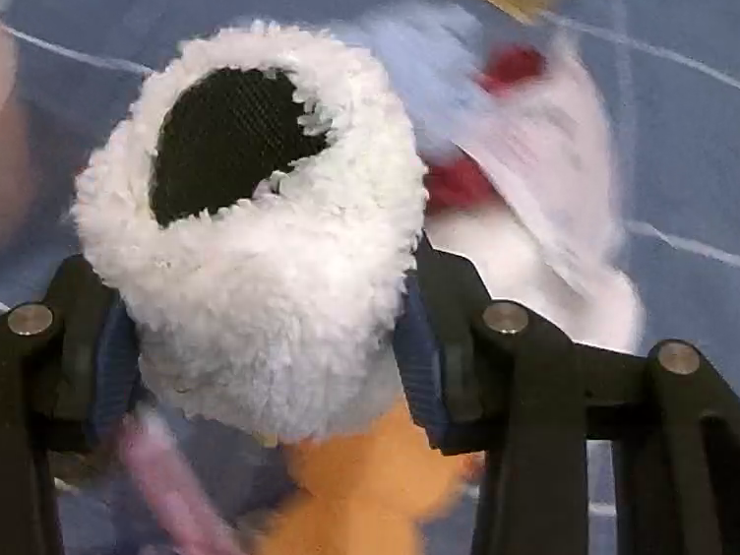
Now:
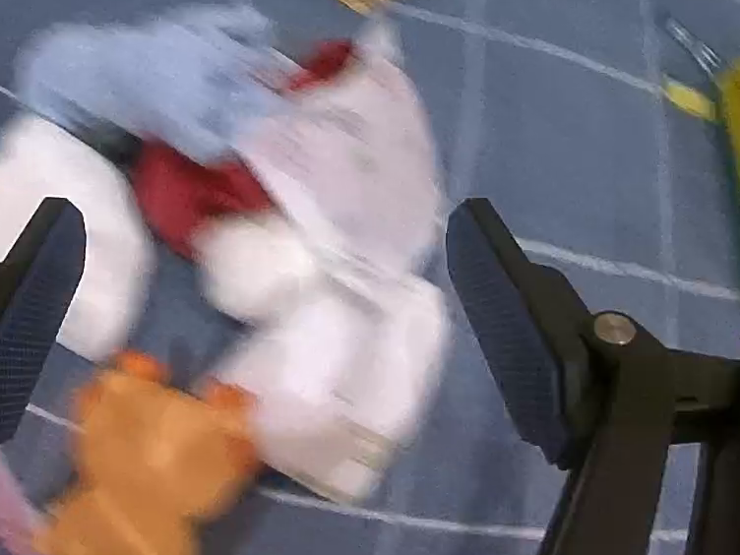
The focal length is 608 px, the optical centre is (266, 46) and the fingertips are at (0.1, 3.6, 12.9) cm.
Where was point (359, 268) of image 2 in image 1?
[569, 260]
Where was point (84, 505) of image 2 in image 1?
[310, 516]
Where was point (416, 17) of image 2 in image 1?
[569, 26]
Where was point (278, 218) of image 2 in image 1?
[499, 212]
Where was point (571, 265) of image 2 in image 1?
[715, 261]
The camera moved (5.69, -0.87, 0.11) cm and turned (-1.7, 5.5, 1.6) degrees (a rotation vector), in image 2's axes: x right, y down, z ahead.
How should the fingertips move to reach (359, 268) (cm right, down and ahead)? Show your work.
Same point in image 1: (569, 260)
Lens distortion: too large to triangulate
Depth by eye ≈ 19.4 cm
Right of the camera ≈ 3.2 cm
Down from the camera ≈ 7.5 cm
From the fingertips = (right, down, depth) − fingertips = (3.2, 7.5, 19.4) − (0.1, 3.6, 12.9) = (3.1, 3.9, 6.5) cm
Between the fingers? no
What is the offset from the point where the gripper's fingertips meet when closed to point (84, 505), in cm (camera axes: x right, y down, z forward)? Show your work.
Same point in image 1: (310, 516)
Lens distortion: too large to triangulate
Depth by eye ≈ 13.5 cm
Right of the camera ≈ -5.4 cm
Down from the camera ≈ 13.5 cm
From the fingertips = (right, down, depth) − fingertips = (-5.4, 13.5, 13.5) − (0.1, 3.6, 12.9) = (-5.5, 9.9, 0.6) cm
Between the fingers? no
